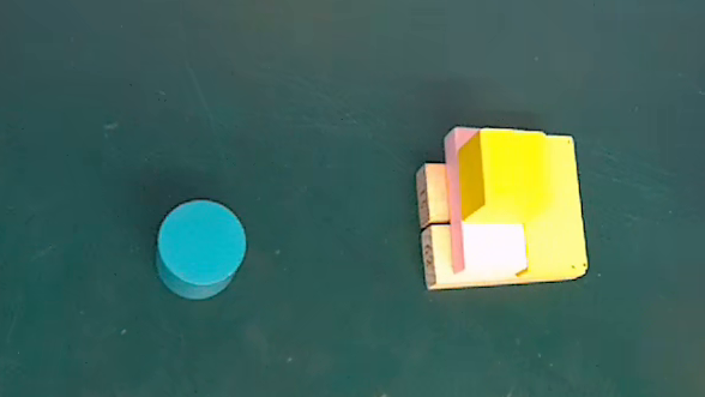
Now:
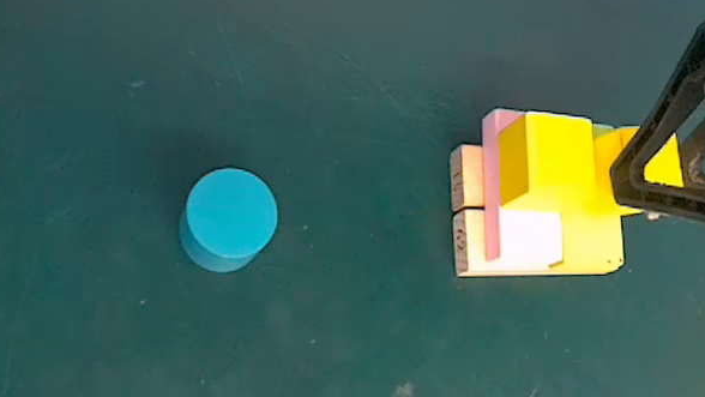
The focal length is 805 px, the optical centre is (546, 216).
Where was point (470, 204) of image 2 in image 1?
[436, 220]
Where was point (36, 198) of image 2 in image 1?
[19, 239]
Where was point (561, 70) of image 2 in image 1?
[523, 85]
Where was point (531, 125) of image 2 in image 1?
[486, 141]
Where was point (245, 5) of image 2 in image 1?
[211, 44]
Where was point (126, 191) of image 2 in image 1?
[104, 227]
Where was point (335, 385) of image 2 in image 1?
out of view
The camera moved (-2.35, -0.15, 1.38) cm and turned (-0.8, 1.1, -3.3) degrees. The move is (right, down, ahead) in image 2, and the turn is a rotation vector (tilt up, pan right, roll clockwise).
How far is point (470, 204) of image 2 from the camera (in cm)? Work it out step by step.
Match in image 1: (436, 220)
Lens distortion: small
With the camera's turn undone = (436, 220) rotated by (0.8, -1.1, 3.3) degrees = (420, 202)
Disparity in x = 420 - 470 = -50 px
Pixels from centre = 420 - 546 = -126 px
Depth = (focal length * move right - pixels from centre * move ahead) / disparity = (805 * (-2.35) - (-126) * 1.38) / (-50) = (-1891.75 - (-173.88)) / (-50) = -1717.87 / (-50) = 34.4 cm
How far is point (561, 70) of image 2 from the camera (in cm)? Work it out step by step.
Match in image 1: (523, 85)
Lens distortion: small, but non-square pixels can throw off triangulation
Estimated depth: about 39.4 cm
